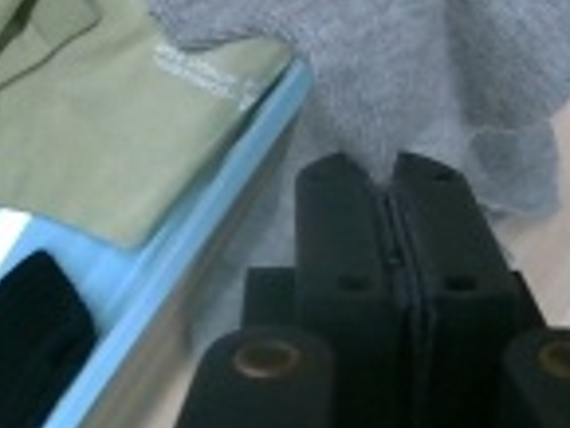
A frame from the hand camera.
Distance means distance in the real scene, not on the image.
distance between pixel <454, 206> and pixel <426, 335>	2.2 cm.
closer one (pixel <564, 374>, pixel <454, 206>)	Pixel <564, 374>.
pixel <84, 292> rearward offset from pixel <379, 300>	19.1 cm.
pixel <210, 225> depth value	19.5 cm.
